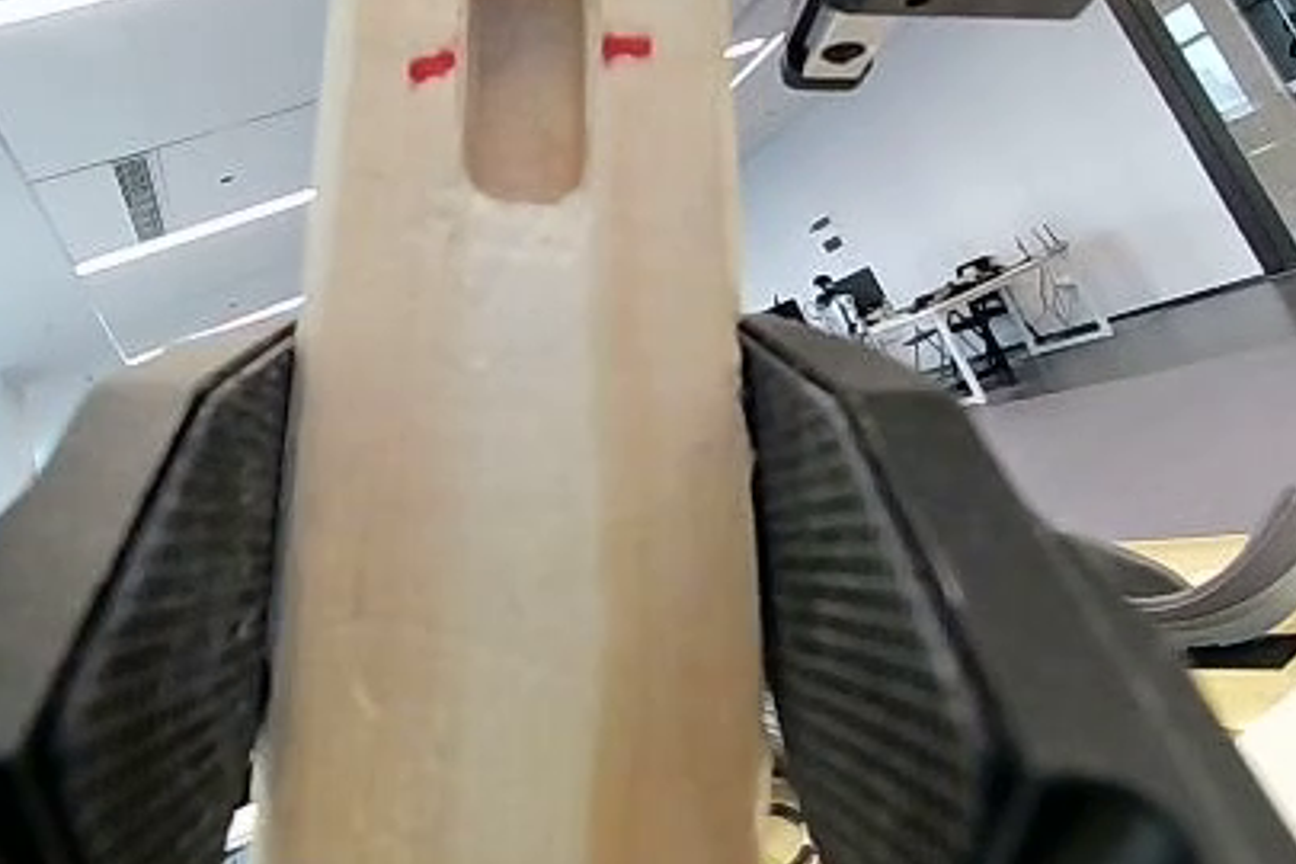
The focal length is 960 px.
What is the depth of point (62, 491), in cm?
6.5
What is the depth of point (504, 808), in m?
0.075
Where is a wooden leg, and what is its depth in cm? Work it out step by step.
Location: (520, 350)
Edge pixels: (299, 368), (734, 368)
Apparent size = 734 - 299 = 435 px
True size ≈ 3.8 cm
Depth = focal length · true size / apparent size = 960 · 3.8 / 435 = 8.4 cm
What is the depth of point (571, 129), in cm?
9.3
